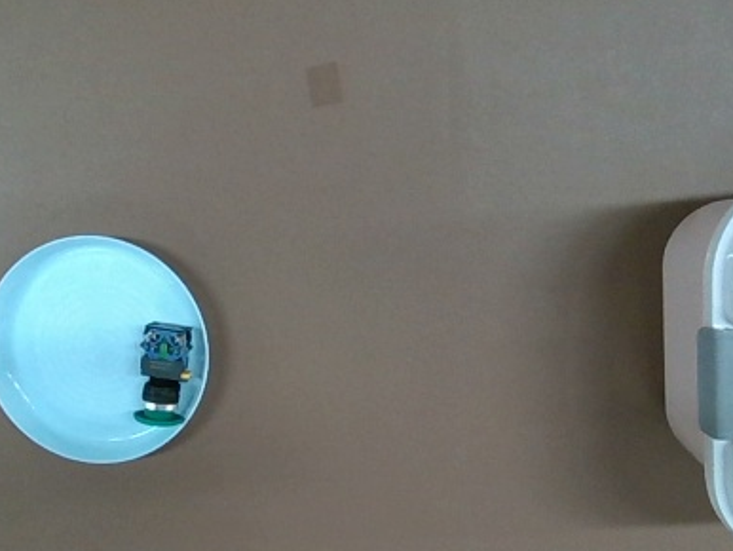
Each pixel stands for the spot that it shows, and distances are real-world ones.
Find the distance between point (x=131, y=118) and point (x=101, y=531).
roughly 0.342m

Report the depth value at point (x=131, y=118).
roughly 0.561m

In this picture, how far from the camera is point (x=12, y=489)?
roughly 0.586m

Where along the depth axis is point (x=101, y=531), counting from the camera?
roughly 0.591m

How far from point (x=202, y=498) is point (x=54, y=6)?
roughly 0.405m

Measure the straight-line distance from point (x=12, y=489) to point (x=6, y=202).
roughly 0.242m

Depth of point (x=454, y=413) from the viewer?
roughly 0.588m

